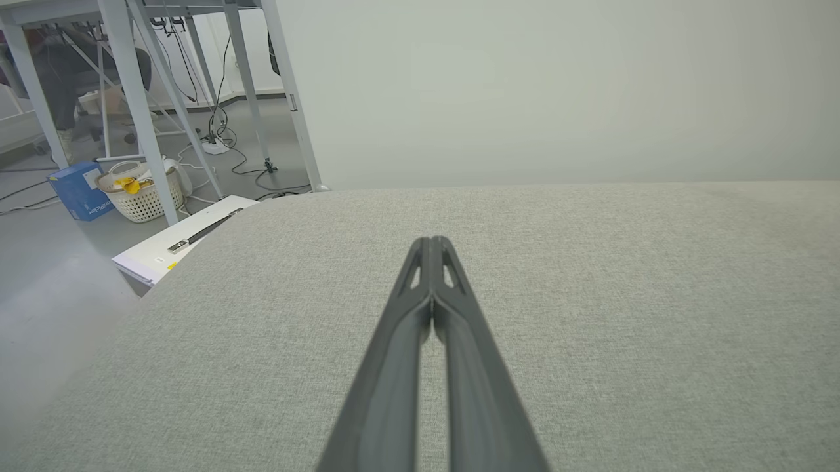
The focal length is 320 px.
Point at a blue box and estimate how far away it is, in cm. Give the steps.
Pixel: (86, 200)
Endpoints: (70, 166), (96, 217)
Apparent span = sqrt((96 - 70)**2 + (217 - 166)**2) = 57 px
Physical span ~ 18.0 cm
Distance from the camera = focal length * physical span / apparent span = 320 * 18.0 / 57 = 101.1 cm
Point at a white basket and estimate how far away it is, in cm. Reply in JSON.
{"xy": [141, 208], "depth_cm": 101.6}
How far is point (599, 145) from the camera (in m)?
0.628
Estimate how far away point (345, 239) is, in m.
0.345
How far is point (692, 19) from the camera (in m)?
0.512
